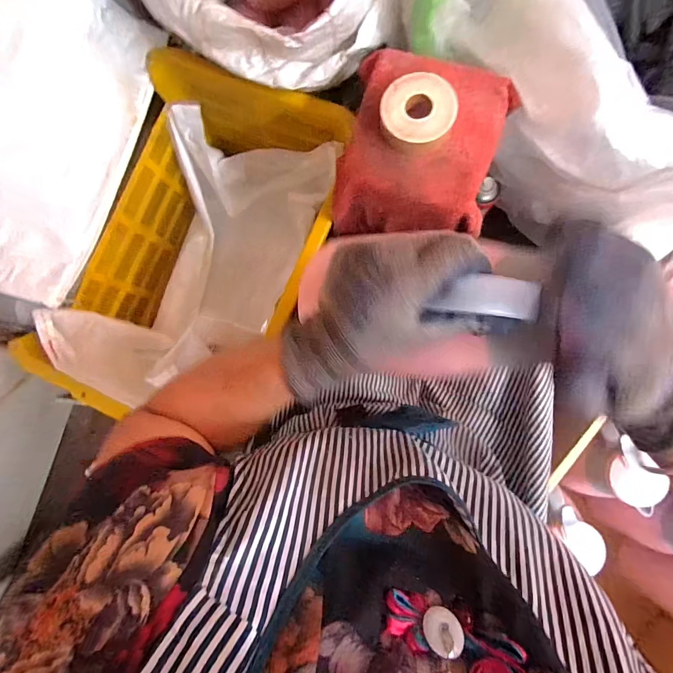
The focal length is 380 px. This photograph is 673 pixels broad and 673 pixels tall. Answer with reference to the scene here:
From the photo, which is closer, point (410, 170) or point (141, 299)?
point (410, 170)

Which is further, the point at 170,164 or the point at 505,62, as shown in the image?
the point at 170,164

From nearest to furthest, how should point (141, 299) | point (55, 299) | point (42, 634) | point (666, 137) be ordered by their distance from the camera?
1. point (42, 634)
2. point (666, 137)
3. point (55, 299)
4. point (141, 299)

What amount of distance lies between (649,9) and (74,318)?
1126mm

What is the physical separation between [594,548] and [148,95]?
1100mm

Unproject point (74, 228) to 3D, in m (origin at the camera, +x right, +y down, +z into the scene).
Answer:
(-0.483, -0.199, 0.686)

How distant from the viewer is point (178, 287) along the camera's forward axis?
0.903 m

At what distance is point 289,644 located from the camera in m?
0.172

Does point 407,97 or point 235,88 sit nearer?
point 407,97

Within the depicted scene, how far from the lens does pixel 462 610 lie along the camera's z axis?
20.9cm

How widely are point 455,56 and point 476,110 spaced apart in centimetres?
13.6

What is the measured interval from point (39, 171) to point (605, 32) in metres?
0.881

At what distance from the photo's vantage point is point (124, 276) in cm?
82.9

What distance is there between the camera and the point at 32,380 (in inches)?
30.85

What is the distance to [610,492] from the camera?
2.040 feet

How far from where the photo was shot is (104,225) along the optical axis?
71.5 centimetres

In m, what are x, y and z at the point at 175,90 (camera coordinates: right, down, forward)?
(-0.313, -0.479, 0.726)

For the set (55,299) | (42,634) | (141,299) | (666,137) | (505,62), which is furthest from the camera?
(141,299)

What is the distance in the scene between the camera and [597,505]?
2.650ft

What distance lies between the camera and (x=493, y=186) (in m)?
0.696

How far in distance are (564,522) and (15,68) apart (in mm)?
1233

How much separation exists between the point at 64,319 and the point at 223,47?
1.764 feet

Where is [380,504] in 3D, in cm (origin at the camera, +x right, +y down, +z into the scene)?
(3.0, 11.7, 26.6)
